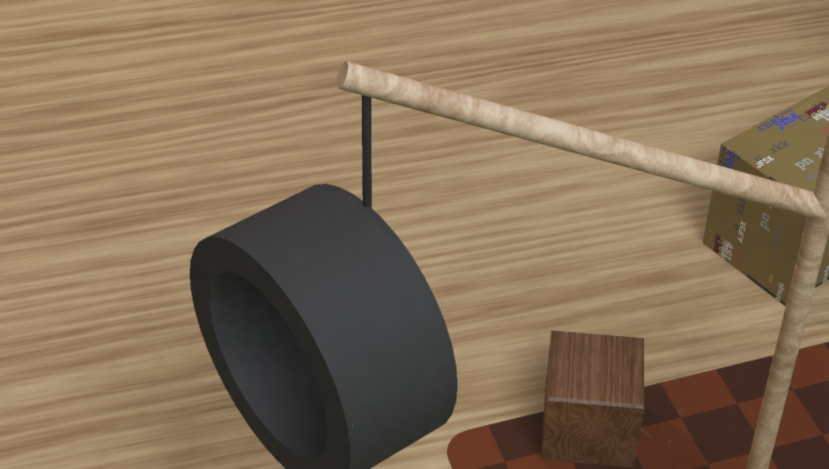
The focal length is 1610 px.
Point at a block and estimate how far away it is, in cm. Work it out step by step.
Pixel: (593, 399)
Opposite edges: (544, 395), (643, 403)
Size in the image = sqrt((643 - 544)^2 + (403 - 395)^2) = 99 px
True size: about 4.9 cm
Distance = focal length * true size / size in the image = 1610 * 4.9 / 99 = 79.7 cm
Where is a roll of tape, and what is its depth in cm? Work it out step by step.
Pixel: (338, 324)
Opposite edges: (264, 210), (388, 458)
Size in the image = sqrt((388 - 264)^2 + (458 - 210)^2) = 277 px
True size: about 10.0 cm
Distance = focal length * true size / size in the image = 1610 * 10.0 / 277 = 58.1 cm
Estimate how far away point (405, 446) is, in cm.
58.8
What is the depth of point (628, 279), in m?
0.936
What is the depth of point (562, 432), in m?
0.817
